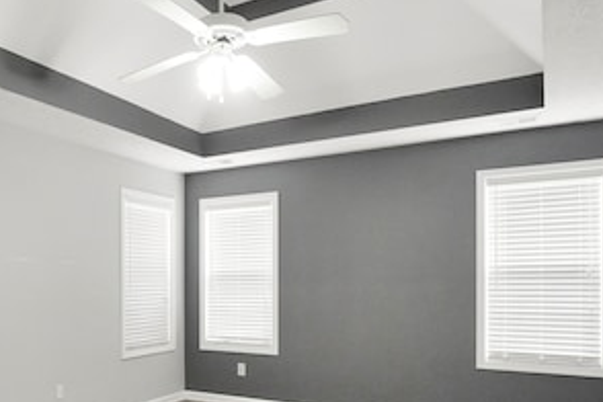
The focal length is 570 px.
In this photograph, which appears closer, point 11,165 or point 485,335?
point 11,165

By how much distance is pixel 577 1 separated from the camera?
307 centimetres

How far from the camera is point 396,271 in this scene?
18.5ft

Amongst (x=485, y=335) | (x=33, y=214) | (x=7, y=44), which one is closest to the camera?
(x=7, y=44)

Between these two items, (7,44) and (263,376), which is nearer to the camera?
(7,44)

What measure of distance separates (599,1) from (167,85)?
3197mm

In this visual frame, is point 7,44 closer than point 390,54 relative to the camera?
Yes

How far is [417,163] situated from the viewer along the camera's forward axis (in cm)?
571

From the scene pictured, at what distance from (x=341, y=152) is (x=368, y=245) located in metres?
0.94

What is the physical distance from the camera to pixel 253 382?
237 inches

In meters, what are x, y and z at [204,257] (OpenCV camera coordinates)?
(-1.13, 0.65, 6.46)

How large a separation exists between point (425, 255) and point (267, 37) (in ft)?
10.1

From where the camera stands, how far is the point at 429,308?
5475mm

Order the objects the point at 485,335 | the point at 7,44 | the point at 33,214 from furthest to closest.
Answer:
the point at 485,335
the point at 33,214
the point at 7,44

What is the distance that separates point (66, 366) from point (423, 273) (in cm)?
334

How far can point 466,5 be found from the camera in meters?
4.51

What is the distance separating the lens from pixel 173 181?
642 cm

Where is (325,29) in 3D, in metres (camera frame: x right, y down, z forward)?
(0.07, -0.77, 2.91)

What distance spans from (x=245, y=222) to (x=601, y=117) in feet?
10.5

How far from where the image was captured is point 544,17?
10.8 ft

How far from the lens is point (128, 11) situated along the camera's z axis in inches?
162

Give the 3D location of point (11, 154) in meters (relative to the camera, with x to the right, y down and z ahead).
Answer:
(-2.29, -0.39, 4.24)

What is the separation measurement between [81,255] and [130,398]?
1.62 m
